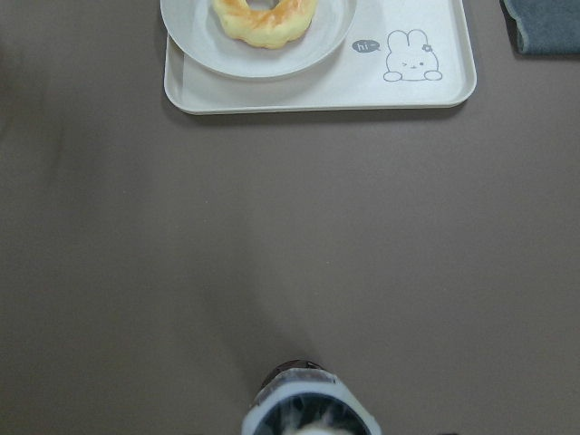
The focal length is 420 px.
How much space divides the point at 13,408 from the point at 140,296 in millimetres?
129

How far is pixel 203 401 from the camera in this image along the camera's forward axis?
13.24 inches

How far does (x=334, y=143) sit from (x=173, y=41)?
0.657ft

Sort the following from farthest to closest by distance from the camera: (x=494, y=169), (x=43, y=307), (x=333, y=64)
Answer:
(x=333, y=64) → (x=494, y=169) → (x=43, y=307)

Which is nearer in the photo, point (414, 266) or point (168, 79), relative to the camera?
point (414, 266)

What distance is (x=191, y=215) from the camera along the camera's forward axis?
1.255 ft

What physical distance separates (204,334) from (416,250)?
19.7cm

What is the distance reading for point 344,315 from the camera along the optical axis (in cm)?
35.6

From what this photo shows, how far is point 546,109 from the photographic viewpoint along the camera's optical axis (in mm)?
415

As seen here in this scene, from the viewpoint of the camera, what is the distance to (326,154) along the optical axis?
1.313ft

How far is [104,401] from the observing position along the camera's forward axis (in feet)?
1.10

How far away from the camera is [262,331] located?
0.35 m

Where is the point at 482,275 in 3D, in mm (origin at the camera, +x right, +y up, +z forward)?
(167, -48, 367)

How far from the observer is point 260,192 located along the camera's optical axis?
0.39m

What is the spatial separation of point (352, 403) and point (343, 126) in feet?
0.92

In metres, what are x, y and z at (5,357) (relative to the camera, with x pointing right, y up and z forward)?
(-0.235, -0.114, 0.346)

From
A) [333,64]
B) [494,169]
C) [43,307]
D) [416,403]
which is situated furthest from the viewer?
[333,64]

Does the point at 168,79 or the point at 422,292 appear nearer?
the point at 422,292

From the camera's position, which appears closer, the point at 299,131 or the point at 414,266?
the point at 414,266

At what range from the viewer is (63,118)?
41.2 cm

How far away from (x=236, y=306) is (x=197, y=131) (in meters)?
0.17

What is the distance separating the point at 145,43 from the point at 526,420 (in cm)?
49.3

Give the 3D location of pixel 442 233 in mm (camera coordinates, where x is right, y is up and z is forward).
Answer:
(136, -12, 378)
